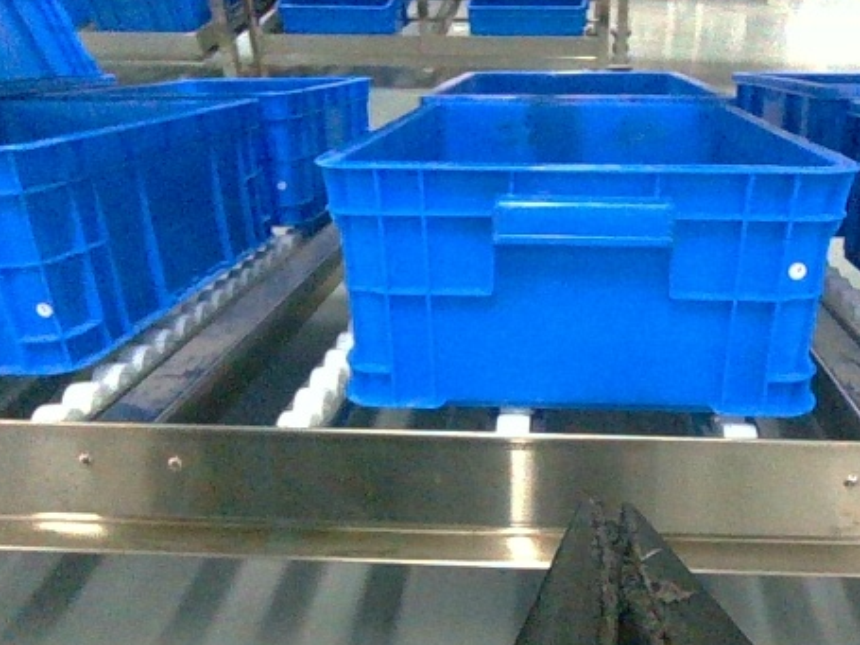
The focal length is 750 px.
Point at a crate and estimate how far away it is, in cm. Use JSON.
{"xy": [562, 252], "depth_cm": 44.4}
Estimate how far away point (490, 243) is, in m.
0.445
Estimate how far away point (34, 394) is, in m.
0.573
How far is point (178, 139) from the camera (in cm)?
67.5
